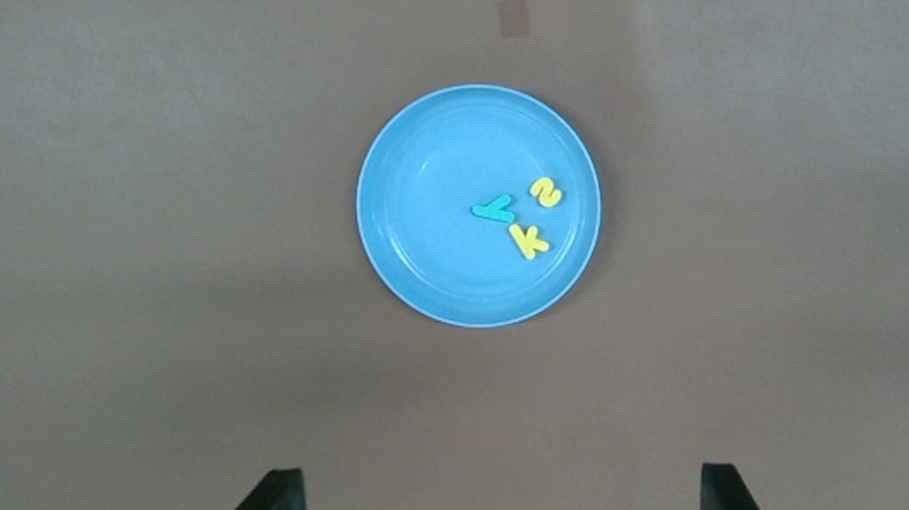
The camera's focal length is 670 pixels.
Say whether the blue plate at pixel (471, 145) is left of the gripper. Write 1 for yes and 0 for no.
1
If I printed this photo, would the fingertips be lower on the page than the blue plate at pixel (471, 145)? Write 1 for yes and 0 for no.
1.
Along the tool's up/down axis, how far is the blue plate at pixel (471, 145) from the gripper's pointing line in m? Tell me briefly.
0.095 meters up in the wrist view.
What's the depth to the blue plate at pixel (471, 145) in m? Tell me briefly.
0.556 meters or so.
